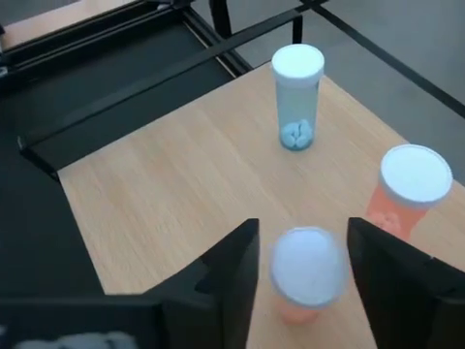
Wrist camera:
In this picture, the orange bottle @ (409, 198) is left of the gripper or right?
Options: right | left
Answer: right
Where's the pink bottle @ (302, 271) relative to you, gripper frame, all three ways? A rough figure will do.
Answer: Left: 1 mm / down: 9 mm / back: 12 mm.
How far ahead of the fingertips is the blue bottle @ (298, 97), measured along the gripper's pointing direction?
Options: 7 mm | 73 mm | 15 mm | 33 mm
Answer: 73 mm
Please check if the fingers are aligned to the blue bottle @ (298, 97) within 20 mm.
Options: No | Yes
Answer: No
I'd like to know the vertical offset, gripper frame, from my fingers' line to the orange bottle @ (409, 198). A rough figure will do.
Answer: Up: 8 mm.
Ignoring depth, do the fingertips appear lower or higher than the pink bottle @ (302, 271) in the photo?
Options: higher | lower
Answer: higher
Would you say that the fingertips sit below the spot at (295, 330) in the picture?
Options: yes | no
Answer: no
